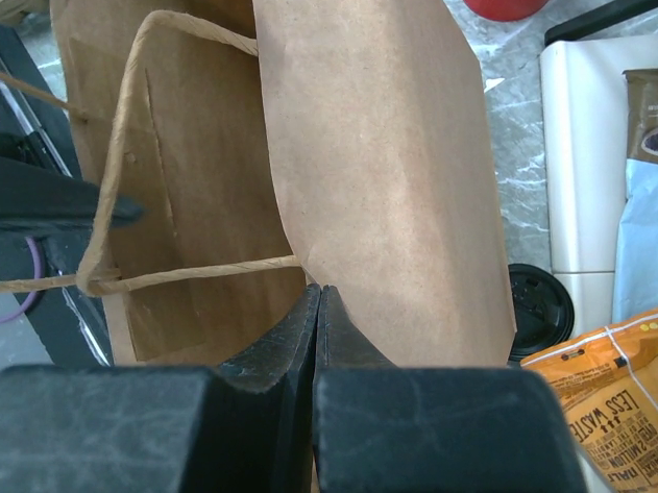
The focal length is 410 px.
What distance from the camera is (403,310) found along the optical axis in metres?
0.15

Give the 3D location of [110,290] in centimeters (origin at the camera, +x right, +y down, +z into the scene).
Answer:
(-9.0, 1.8, 17.0)

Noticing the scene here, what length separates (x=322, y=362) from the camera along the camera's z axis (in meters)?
0.08

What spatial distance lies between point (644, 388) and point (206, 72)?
1.399ft

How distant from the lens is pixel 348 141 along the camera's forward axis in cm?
14.8

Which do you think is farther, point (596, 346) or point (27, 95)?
point (27, 95)

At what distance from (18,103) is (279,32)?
0.51 m

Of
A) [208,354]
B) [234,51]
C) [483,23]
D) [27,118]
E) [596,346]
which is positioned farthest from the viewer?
[27,118]

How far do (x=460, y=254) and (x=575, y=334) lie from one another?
0.904 ft

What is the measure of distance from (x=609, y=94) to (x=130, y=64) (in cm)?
41.8

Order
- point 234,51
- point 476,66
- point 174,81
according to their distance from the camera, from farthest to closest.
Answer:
point 234,51
point 476,66
point 174,81

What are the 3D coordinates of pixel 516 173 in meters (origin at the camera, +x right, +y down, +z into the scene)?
(0.196, -0.076, 0.422)

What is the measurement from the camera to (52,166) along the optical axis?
488mm

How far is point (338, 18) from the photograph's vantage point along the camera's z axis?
14.7 cm

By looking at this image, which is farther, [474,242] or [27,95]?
[27,95]

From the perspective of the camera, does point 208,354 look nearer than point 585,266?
Yes

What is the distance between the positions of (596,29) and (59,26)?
44.7 centimetres

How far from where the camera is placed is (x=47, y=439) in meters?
0.03

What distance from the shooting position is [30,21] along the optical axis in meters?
0.50

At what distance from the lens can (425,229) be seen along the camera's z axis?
0.517ft

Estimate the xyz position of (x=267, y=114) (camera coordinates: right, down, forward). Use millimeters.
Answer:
(-22, -47, 145)

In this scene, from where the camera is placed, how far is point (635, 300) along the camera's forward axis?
1.199 feet

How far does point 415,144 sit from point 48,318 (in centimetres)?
48.9
